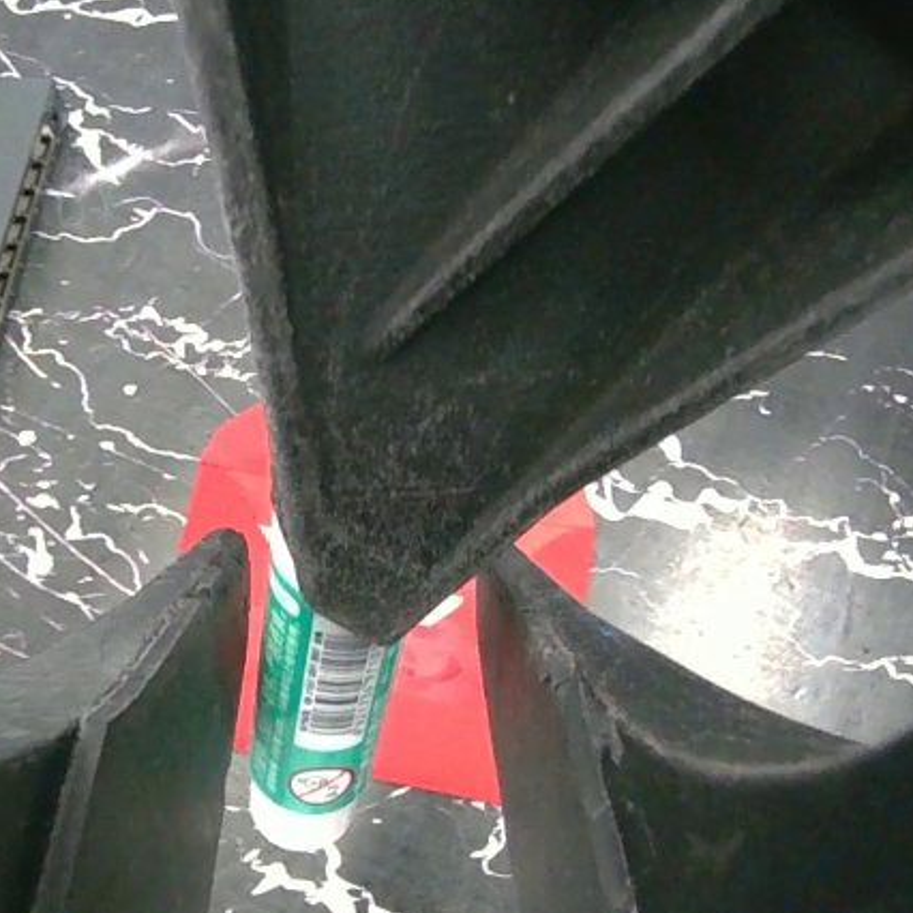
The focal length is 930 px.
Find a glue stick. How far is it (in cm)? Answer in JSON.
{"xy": [324, 667], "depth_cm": 11.6}
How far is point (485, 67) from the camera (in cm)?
6.7
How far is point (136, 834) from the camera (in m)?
0.081
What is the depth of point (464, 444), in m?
0.086
